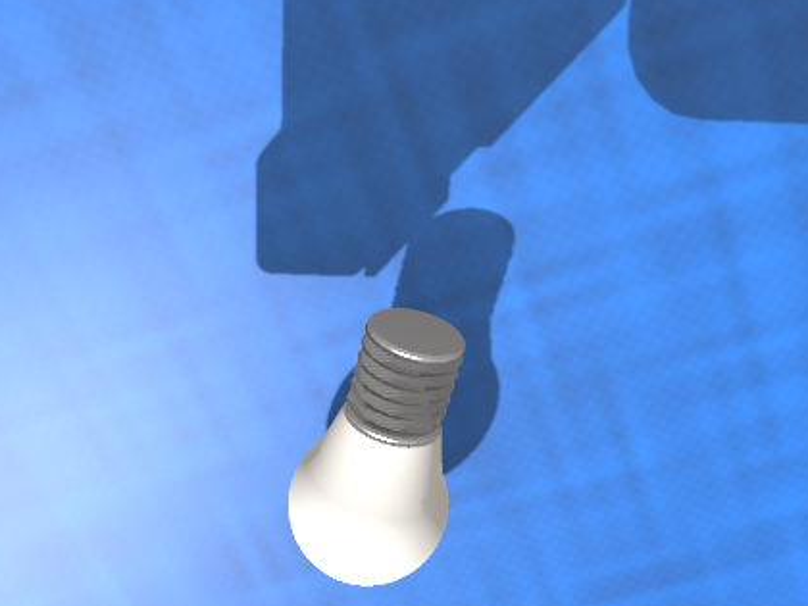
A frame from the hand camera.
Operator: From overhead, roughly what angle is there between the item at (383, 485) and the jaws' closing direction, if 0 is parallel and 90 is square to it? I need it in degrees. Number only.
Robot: 77
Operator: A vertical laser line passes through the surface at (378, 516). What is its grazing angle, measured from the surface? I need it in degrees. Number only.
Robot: 61
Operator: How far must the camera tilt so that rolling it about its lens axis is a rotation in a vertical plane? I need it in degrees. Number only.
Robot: 65
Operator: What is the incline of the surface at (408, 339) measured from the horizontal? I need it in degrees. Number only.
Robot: 90
